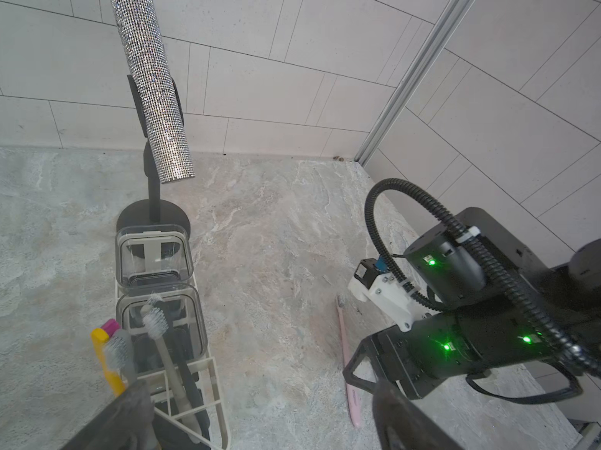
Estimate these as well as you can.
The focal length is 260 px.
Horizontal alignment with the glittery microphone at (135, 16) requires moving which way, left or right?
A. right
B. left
B
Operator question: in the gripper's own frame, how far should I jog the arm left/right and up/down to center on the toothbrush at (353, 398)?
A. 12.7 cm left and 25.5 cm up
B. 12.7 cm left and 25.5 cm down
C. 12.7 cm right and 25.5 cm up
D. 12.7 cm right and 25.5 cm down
D
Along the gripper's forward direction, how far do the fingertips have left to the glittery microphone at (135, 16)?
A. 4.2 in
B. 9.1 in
B
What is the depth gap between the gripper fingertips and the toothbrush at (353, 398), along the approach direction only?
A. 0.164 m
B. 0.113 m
A
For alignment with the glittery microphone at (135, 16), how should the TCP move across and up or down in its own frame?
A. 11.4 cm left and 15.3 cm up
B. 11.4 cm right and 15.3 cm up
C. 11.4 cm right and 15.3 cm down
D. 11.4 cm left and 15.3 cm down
A
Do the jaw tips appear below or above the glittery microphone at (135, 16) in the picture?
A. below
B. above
A
